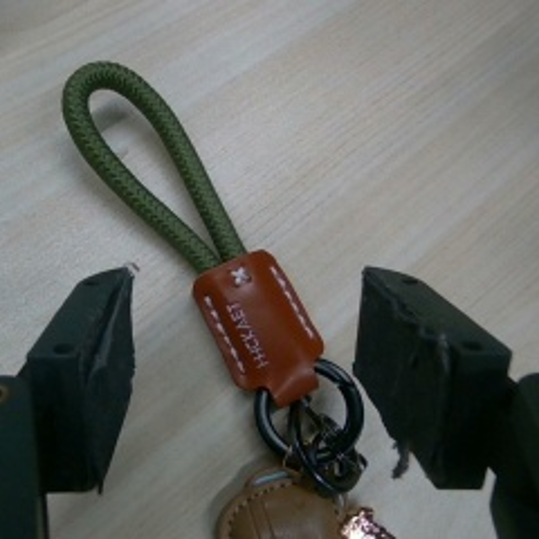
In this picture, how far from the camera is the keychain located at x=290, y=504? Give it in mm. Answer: 116mm, roughly.
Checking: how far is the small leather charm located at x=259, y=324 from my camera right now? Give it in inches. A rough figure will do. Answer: That's 5in.
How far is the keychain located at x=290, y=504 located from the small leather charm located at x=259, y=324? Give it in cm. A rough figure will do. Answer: I'd say 4cm.
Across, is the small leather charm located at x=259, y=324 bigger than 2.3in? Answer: No
